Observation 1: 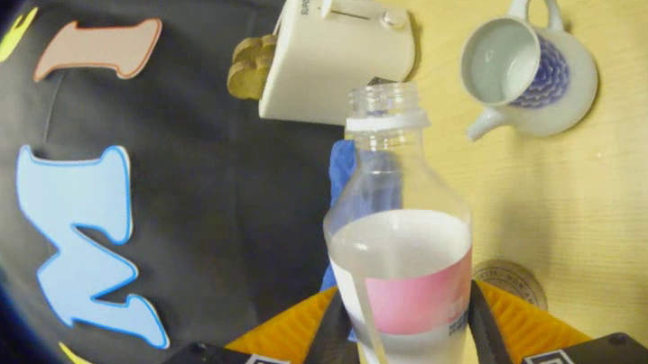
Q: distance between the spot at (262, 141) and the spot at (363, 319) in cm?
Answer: 39.2
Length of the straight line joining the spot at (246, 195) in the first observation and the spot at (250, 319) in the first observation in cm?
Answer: 24.3
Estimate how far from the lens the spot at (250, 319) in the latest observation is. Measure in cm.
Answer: 43.9
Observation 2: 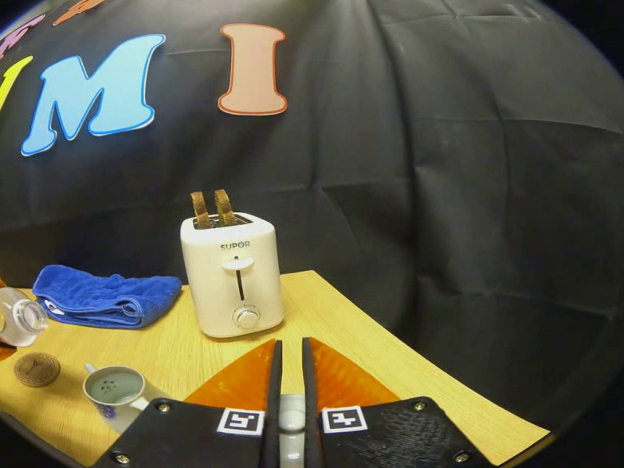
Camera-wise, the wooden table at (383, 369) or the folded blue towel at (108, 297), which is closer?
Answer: wooden table
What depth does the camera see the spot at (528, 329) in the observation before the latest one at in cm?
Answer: 7.1
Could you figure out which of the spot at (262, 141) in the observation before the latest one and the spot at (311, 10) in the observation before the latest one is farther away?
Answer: spot at (262, 141) in the observation before the latest one
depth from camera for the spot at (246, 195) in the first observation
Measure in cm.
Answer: 44.7
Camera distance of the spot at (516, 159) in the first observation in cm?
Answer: 20.6
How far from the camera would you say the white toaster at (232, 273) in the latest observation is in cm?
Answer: 29.7
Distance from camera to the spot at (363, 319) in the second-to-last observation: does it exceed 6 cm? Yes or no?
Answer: Yes
